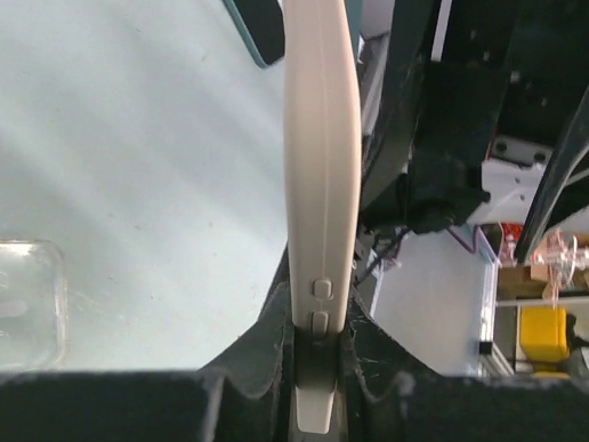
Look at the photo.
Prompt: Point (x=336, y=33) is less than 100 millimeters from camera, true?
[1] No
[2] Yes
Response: 2

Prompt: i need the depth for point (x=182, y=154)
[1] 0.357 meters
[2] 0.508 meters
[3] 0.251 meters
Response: 1

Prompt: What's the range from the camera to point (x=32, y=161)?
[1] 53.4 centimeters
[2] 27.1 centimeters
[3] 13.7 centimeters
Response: 2

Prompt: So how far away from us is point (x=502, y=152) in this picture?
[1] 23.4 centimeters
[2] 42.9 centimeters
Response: 1

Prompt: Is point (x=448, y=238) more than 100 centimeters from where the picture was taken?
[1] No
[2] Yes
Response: 1

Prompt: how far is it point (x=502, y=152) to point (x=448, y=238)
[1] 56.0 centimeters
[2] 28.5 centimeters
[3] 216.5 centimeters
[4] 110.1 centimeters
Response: 1

